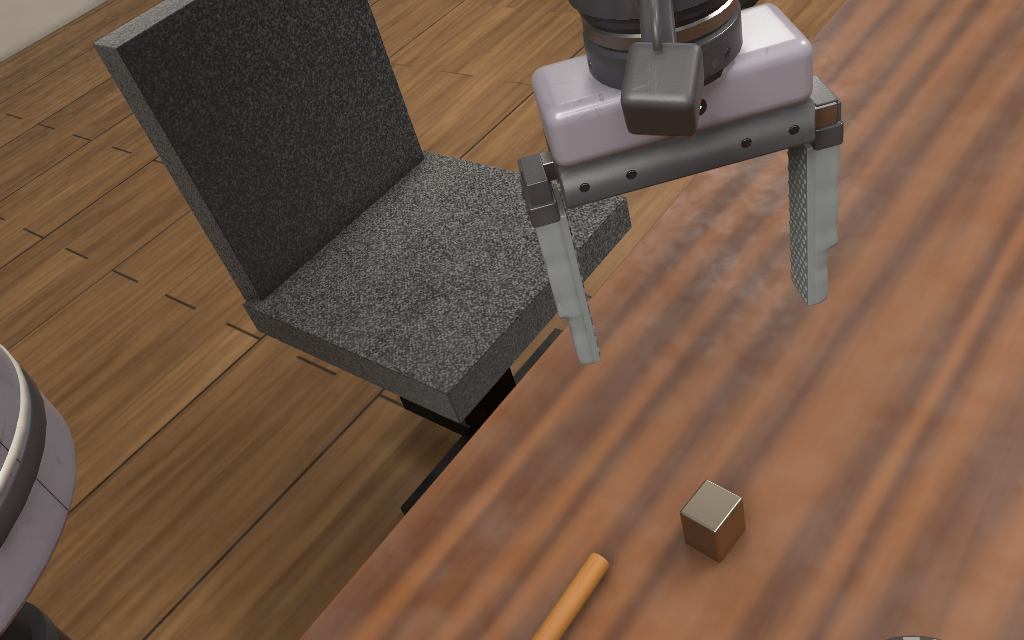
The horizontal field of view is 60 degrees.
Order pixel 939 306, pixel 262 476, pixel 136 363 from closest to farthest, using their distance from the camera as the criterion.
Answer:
pixel 939 306
pixel 262 476
pixel 136 363

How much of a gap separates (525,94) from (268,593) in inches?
67.26

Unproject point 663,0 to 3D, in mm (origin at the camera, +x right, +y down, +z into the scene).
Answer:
(54, -113, 312)

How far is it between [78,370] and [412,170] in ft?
4.008

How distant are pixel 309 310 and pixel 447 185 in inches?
13.01

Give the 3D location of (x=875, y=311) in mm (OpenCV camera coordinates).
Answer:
(306, -7, 740)

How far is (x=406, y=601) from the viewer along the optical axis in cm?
64.6

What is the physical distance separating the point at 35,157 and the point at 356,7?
2.438 meters

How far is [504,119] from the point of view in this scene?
2.644m

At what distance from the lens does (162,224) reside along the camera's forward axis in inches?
105.30

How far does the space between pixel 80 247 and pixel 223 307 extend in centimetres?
72.4

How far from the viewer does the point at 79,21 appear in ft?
14.118

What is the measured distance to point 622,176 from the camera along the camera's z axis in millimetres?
377

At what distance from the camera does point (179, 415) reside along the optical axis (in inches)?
79.58

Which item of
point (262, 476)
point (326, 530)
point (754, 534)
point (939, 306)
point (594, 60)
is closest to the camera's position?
point (594, 60)

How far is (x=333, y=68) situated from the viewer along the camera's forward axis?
4.444 feet

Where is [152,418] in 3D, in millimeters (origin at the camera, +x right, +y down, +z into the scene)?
(-832, 228, 2036)

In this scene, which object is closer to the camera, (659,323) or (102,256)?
(659,323)

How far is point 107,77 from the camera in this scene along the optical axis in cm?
367.0

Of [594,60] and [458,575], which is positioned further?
[458,575]

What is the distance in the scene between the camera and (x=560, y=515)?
26.29 inches

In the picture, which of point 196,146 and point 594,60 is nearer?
point 594,60

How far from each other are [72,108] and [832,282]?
3510 millimetres
